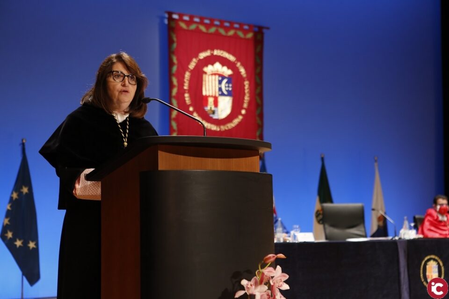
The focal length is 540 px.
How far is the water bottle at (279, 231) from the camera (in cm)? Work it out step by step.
Edges: (279, 218), (279, 242)
Actual size: about 22.9 cm
Size in the image = 242 - 218 = 24 px
Depth = focal length * actual size / size in the image = 540 * 22.9 / 24 = 515.2 cm
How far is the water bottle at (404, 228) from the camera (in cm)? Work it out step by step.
Edges: (405, 216), (403, 238)
Actual size: about 21.8 cm
Size in the image = sqrt((405 - 403)^2 + (238 - 216)^2) = 22 px
Depth = focal length * actual size / size in the image = 540 * 21.8 / 22 = 535.1 cm
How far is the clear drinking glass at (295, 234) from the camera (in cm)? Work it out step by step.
Edges: (296, 224), (293, 242)
Actual size: about 15.4 cm
Size in the image = sqrt((296 - 293)^2 + (242 - 224)^2) = 18 px
Depth = focal length * actual size / size in the image = 540 * 15.4 / 18 = 462.0 cm
